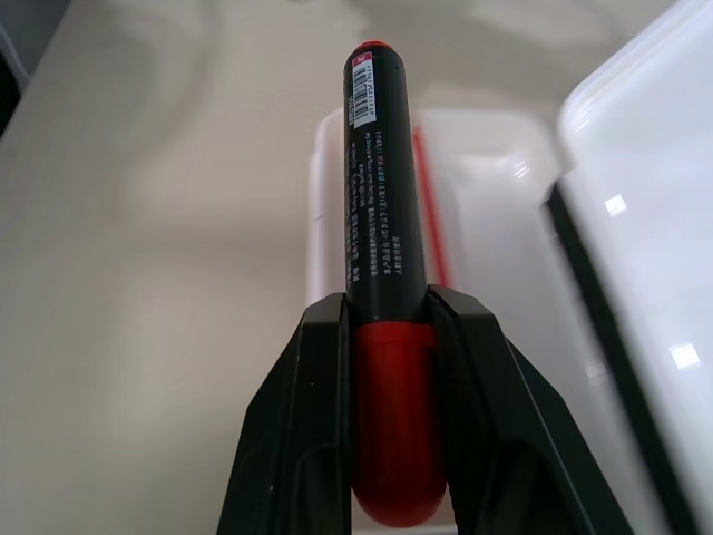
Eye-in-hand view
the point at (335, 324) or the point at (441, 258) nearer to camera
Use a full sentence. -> Of the point at (335, 324) and the point at (441, 258), nearest the camera position is the point at (335, 324).
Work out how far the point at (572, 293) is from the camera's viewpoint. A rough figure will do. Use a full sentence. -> The distance from the camera to the point at (572, 293) is 144 mm.
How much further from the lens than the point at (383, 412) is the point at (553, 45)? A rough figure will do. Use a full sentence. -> Along the viewing axis, the point at (553, 45) lies beyond the point at (383, 412) by 165 mm.
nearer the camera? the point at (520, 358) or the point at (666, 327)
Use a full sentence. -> Between the point at (520, 358) and the point at (666, 327), the one closer to the camera is the point at (520, 358).
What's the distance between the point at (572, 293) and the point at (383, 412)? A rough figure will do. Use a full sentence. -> The estimated distance from the point at (383, 412) to the point at (572, 293) is 98 mm.
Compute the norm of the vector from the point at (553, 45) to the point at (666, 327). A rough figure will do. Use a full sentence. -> The 3D distance between the point at (553, 45) and the point at (666, 327) comes to 188 mm.
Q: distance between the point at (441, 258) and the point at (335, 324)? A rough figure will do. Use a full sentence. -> The 3D distance between the point at (441, 258) and the point at (335, 324) comes to 81 mm.
